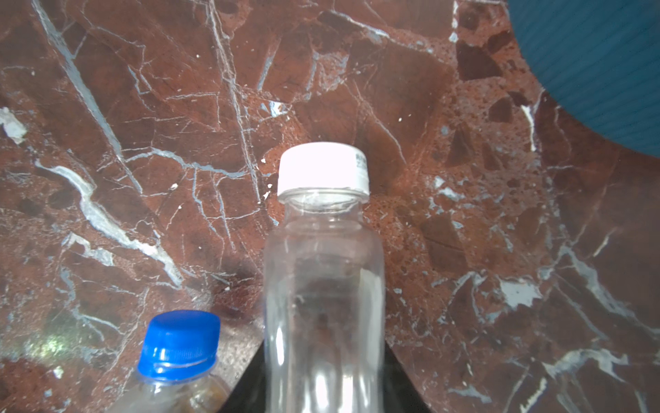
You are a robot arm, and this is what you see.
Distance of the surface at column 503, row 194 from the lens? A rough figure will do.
135 mm
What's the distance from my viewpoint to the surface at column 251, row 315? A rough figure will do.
134 mm
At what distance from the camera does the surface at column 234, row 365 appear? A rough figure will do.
131 mm
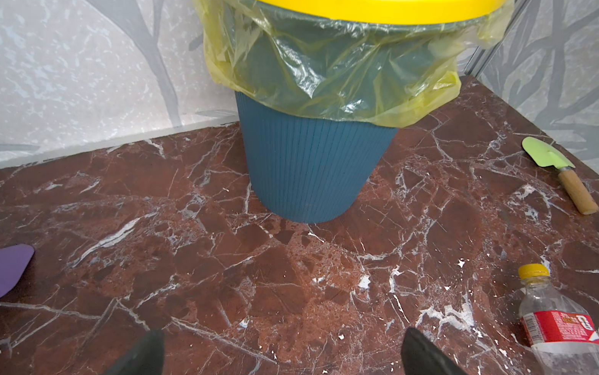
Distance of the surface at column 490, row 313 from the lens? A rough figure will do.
361 mm
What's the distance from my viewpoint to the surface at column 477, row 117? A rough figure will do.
626 mm
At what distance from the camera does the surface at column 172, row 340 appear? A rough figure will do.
293 mm
